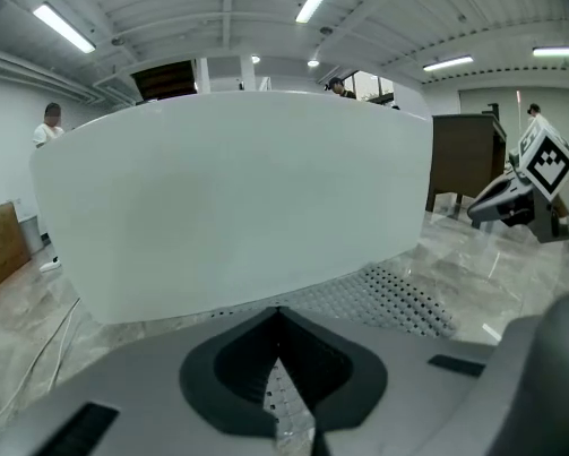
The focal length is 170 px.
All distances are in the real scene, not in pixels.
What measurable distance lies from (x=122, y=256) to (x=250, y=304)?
362 mm

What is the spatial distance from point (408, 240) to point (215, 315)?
0.797m

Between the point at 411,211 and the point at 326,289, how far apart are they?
1.546 feet

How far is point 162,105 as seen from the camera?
0.824ft

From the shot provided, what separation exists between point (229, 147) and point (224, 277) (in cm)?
31.7

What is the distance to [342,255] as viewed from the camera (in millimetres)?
536

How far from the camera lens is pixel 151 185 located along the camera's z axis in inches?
11.69

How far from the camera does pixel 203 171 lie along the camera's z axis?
328mm

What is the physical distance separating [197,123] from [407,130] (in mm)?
645

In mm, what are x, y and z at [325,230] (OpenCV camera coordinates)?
(116, 6, 483)

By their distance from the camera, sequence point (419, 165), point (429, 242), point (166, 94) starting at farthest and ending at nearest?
point (166, 94), point (429, 242), point (419, 165)

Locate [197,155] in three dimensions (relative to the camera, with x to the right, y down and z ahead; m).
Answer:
(-0.178, -0.150, 0.313)

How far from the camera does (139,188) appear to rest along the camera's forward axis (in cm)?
29.0

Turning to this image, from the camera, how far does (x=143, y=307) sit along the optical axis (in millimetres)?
366

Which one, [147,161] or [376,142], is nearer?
[147,161]

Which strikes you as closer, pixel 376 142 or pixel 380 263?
pixel 376 142

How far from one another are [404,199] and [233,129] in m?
0.618

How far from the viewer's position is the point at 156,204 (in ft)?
1.028

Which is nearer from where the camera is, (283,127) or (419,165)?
(283,127)

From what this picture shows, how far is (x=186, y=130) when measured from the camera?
287 millimetres

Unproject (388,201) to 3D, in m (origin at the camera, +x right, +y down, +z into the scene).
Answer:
(0.359, -0.089, 0.543)

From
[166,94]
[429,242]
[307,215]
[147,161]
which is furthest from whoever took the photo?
[166,94]

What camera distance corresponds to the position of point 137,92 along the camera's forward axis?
102.67 inches
